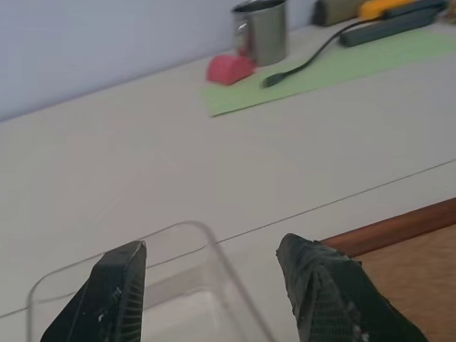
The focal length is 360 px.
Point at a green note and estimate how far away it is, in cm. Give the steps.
Location: (339, 62)
Opposite edges: (204, 100), (443, 34)
Apparent span = sqrt((443 - 204)^2 + (100 - 34)^2) = 248 px
Actual span ≈ 31.8 cm
Distance = focal length * actual span / apparent span = 360 * 31.8 / 248 = 46.2 cm
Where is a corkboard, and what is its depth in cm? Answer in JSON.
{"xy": [427, 274], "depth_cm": 19.7}
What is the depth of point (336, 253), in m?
0.082
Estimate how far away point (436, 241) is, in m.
0.213
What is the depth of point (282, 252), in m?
0.106
